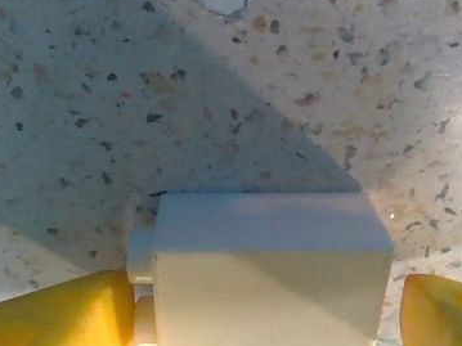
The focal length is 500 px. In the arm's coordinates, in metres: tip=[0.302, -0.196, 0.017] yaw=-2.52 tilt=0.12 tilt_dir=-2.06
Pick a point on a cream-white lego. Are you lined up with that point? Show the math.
Cream-white lego: pixel (267, 288)
Going straight down, the gripper lands at: (266, 300)
Error right in the image ~ 0.000 m
Error up in the image ~ 0.010 m
Image right, in the arm's axes = (cos(yaw), sin(yaw)) = (cos(-2.52), sin(-2.52)) = (-0.813, -0.582)
Image up, in the arm's axes = (-sin(yaw), cos(yaw)) = (0.582, -0.813)
Move = error right * image right + error up * image up = 0.000 * (-0.813, -0.582) + 0.010 * (0.582, -0.813) = (0.006, -0.008) m
Target = tip + move = (0.302, -0.196) + (0.006, -0.008) = (0.308, -0.204) m
Length of the move = sqrt(0.006**2 + (-0.008)**2) = 0.010 m
Lined up (within 0.02 m)? 0.010 < 0.02, so yes
